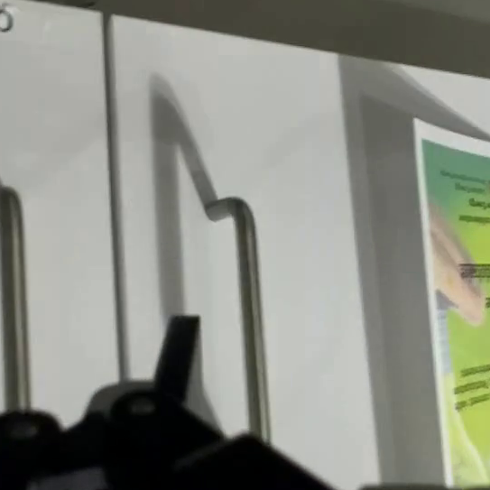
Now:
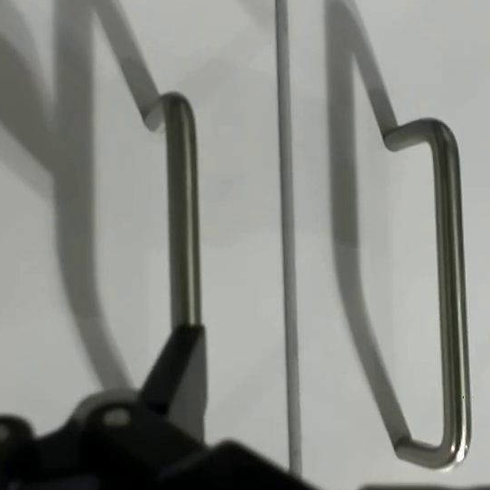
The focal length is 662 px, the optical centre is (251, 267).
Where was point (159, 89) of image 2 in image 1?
[2, 181]
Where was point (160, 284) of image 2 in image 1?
[3, 344]
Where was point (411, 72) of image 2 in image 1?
[229, 155]
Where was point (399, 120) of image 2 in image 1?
[218, 195]
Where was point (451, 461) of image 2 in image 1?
hidden
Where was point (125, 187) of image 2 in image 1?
out of view
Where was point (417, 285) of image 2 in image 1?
[237, 333]
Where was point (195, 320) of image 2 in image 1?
[27, 374]
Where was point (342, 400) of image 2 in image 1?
hidden
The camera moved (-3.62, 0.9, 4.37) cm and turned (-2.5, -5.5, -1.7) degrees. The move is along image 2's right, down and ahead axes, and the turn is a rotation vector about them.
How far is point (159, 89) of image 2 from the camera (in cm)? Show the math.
Same point in image 1: (2, 181)
Lens distortion: small
With the camera's turn undone = (2, 181) rotated by (2.5, 5.5, 1.7) degrees = (74, 148)
Disparity in x = 74 − 159 = -85 px
Pixels from centre = 74 − 251 = -177 px
Depth = (focal length × move right − pixels from centre × move ahead) ÷ disparity = (662 × (-3.62) − (-177) × 4.37) ÷ (-85) = (-2396.44 − (-773.49)) ÷ (-85) = -1622.95 ÷ (-85) = 19.1 cm
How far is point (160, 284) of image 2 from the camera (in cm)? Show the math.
Same point in image 1: (3, 344)
Lens distortion: small
With the camera's turn undone = (3, 344) rotated by (2.5, 5.5, 1.7) degrees = (72, 307)
Disparity in x = 72 − 160 = -88 px
Pixels from centre = 72 − 251 = -179 px
Depth = (focal length × move right − pixels from centre × move ahead) ÷ disparity = (662 × (-3.62) − (-179) × 4.37) ÷ (-88) = (-2396.44 − (-782.23)) ÷ (-88) = -1614.21 ÷ (-88) = 18.3 cm
